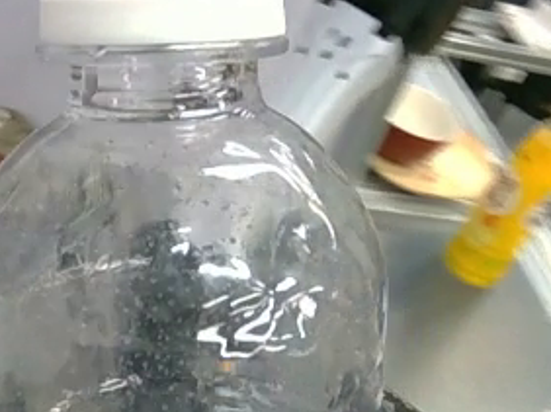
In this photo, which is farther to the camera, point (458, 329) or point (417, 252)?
point (417, 252)

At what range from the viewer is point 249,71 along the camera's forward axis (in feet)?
0.31

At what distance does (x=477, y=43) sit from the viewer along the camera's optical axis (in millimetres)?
1351

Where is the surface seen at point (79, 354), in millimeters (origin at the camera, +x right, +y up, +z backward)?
(-22, -16, -82)

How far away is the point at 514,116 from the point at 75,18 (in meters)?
1.61

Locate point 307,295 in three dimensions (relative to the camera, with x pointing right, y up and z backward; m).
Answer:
(0.004, -0.011, -0.089)

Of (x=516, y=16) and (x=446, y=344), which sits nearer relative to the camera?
(x=446, y=344)

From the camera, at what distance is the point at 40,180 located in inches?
3.54

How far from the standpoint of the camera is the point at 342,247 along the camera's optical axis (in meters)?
0.10

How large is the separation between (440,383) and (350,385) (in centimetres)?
66.4

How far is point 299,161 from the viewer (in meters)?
0.10

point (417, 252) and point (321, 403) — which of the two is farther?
point (417, 252)

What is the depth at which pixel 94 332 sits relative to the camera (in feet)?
0.27

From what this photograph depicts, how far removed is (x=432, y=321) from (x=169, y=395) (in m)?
0.74

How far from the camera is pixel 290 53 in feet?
1.76

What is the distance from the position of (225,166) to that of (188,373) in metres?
0.02

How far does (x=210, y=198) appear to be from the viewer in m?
0.09
